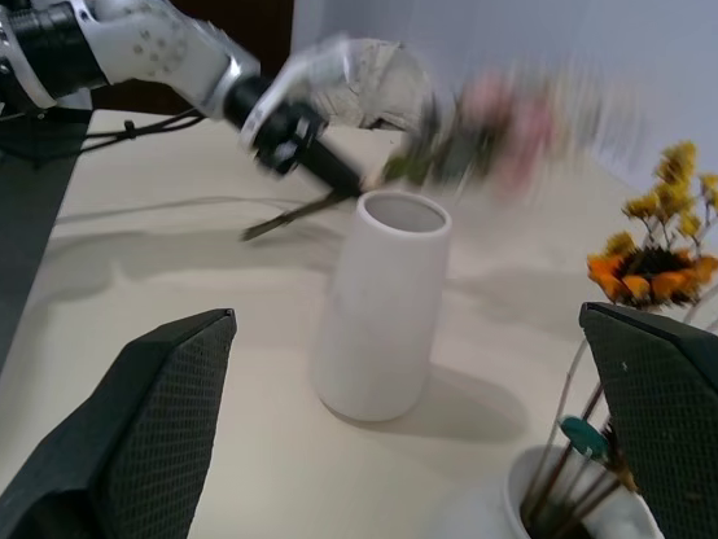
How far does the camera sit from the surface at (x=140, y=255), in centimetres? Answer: approx. 44.7 centimetres
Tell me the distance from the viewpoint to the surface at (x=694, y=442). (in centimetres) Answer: approx. 6.8 centimetres
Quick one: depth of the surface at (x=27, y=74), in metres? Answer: approx. 0.351 metres
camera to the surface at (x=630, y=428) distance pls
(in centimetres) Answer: approx. 8.5 centimetres
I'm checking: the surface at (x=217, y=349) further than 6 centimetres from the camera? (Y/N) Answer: Y
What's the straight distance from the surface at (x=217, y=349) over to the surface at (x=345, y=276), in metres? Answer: approx. 0.210 metres
